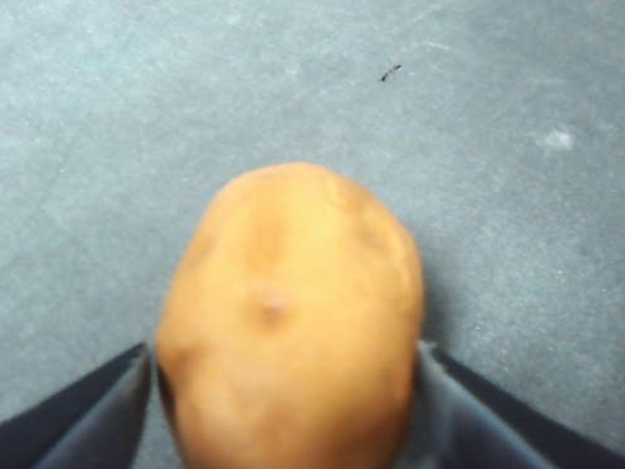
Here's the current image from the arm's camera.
Camera-to-spot at pixel column 65, row 285 range? Answer: 180 millimetres
In this picture, how far from the camera is the spot at pixel column 114, row 459? Answer: 104 millimetres
dist the spot at pixel column 114, row 459 to the spot at pixel column 623, row 350? Answer: 140 millimetres
For this image, determine the depth of the spot at pixel column 569, row 22. Answer: 279 millimetres
200 millimetres — is the spot at pixel column 214, row 3 closer than that to the camera? Answer: nope
What's the camera's distance to the spot at pixel column 159, row 10? Answer: 285 millimetres
The spot at pixel column 623, row 350 is less than 80 millimetres from camera, true? Answer: nope
Checking: how far is the spot at pixel column 403, row 428 from my camera right now? Answer: 122 millimetres
